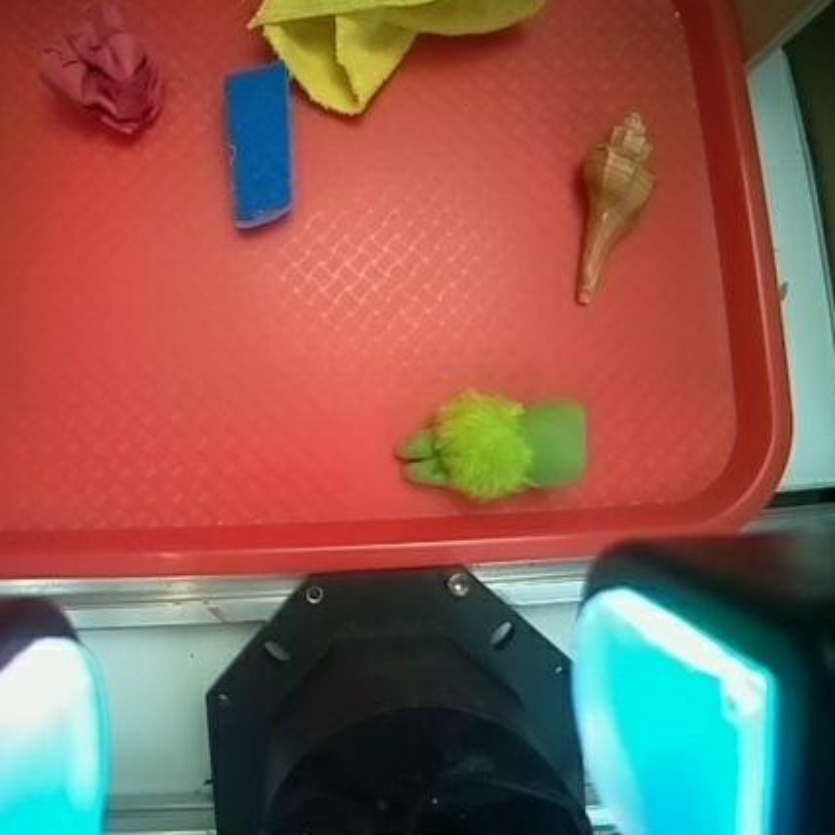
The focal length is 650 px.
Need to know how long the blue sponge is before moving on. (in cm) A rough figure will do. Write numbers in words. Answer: seven centimetres
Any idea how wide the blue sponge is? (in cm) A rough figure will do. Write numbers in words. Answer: three centimetres
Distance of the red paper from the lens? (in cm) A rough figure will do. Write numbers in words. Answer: twenty-six centimetres
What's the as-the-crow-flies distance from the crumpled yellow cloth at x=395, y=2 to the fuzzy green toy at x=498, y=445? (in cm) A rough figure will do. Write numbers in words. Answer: nineteen centimetres
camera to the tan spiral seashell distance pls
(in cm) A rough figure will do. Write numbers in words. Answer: twenty-seven centimetres
